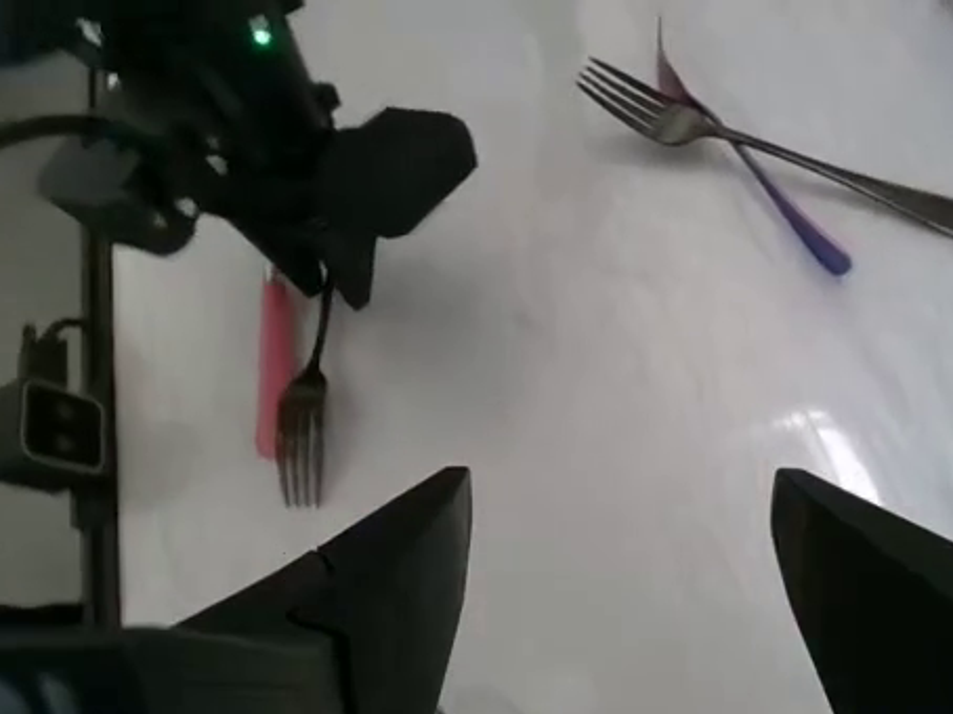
Operator: The silver fork located at (786,156) — left of the gripper or not? (yes/no)
Robot: No
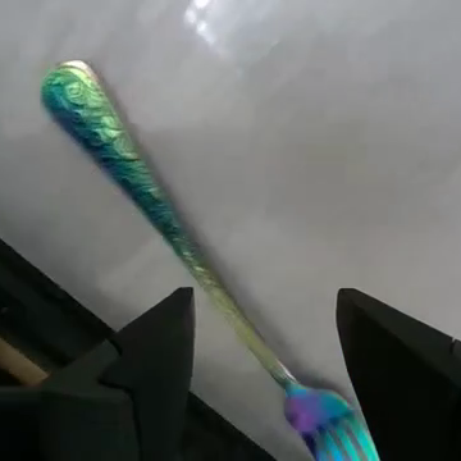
Operator: The teal fork located at (150,210) — left of the gripper or not? (yes/no)
Robot: Yes
